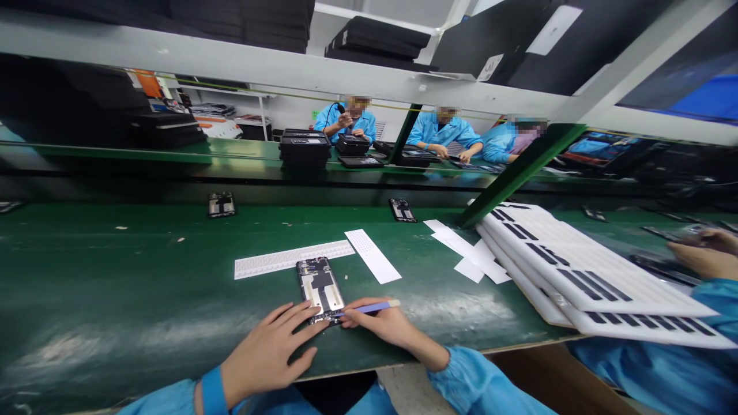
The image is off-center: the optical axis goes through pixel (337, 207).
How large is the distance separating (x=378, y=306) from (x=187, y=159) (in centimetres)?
123.9

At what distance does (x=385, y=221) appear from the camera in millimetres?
607

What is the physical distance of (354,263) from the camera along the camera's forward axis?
1.448 feet

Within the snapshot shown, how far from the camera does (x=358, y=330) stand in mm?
321

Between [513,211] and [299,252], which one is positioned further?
[513,211]

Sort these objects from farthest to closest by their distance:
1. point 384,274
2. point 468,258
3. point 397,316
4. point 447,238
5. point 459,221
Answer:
point 459,221 > point 447,238 > point 468,258 > point 384,274 > point 397,316

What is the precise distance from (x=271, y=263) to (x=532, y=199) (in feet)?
8.305

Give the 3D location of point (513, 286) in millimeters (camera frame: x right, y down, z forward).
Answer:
(430, 255, 443)

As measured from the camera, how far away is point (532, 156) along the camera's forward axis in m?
0.397

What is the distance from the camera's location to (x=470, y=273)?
0.459 metres

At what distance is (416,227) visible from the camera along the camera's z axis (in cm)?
59.2

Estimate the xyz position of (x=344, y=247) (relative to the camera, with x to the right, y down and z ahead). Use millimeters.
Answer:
(19, 138, 484)

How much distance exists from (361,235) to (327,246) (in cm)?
11.0

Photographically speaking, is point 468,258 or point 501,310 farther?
point 468,258

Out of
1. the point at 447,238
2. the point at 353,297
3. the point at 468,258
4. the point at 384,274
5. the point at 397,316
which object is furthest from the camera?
the point at 447,238

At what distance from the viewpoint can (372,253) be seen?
47.5cm

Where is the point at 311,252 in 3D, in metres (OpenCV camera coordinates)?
(-0.066, 0.147, 0.458)

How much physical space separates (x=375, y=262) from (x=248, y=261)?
0.302 m

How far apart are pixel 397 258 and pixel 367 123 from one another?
132.7 cm

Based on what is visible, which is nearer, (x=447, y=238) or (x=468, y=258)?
(x=468, y=258)

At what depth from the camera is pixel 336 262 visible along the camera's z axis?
43.9 cm

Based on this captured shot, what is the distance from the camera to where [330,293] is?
1.213ft

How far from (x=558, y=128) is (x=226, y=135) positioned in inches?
66.72
